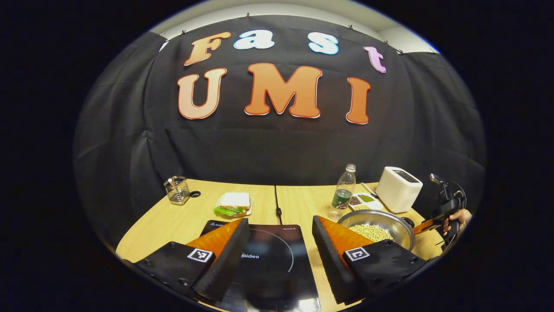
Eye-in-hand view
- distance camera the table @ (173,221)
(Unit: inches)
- 13.4 in
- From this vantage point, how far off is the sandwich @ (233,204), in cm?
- 43.9 cm
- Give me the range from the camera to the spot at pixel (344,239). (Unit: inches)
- 3.3 in
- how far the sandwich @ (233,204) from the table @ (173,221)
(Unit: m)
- 0.252 m
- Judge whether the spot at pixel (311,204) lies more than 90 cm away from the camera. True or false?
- False
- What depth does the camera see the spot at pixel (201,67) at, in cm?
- 50.5 cm
